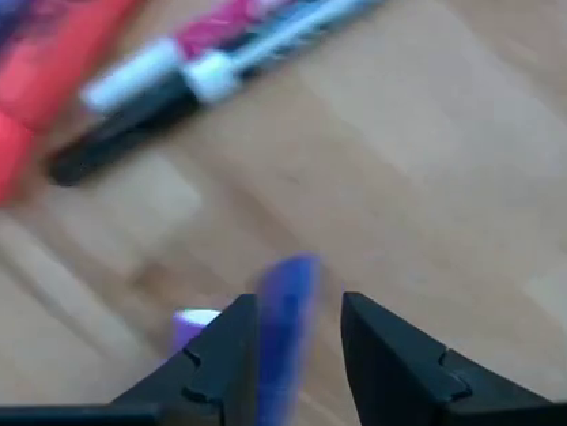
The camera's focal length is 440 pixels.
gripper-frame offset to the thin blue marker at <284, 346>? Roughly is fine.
left: 0 centimetres / down: 2 centimetres / forward: 1 centimetre
